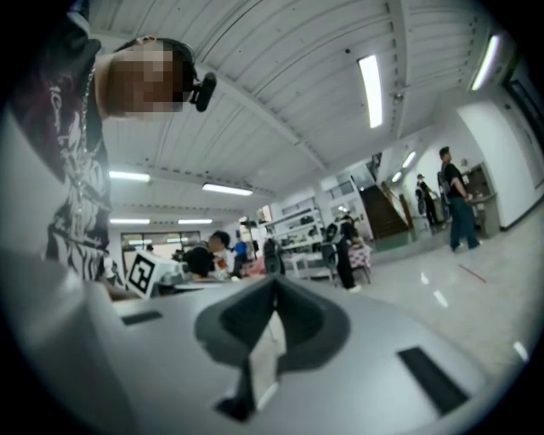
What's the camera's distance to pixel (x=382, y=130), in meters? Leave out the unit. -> 2.061
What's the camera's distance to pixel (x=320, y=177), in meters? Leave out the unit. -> 3.434
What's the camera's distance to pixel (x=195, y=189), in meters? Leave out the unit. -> 2.860
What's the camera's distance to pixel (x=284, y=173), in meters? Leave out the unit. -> 3.333
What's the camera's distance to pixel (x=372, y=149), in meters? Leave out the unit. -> 2.506
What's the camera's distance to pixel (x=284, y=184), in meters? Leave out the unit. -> 4.030
